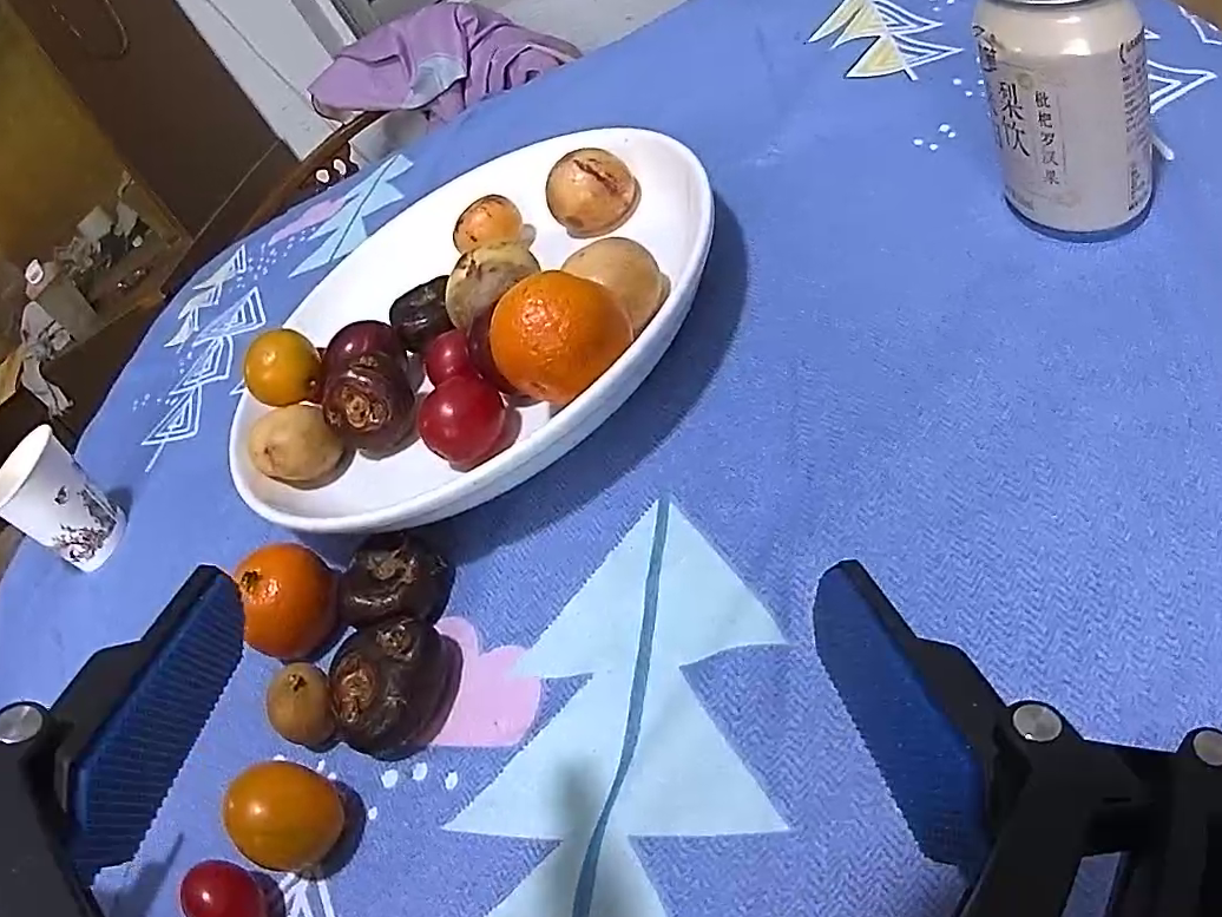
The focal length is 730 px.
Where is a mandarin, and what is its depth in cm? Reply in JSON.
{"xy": [557, 333], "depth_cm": 22.9}
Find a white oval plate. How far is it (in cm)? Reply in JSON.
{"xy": [412, 242], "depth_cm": 42.6}
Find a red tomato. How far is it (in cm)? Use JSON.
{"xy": [222, 897], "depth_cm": 16.8}
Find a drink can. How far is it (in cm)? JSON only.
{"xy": [1055, 24], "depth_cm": 16.1}
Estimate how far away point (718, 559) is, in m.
0.206
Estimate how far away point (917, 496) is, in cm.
18.4
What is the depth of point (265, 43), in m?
1.364
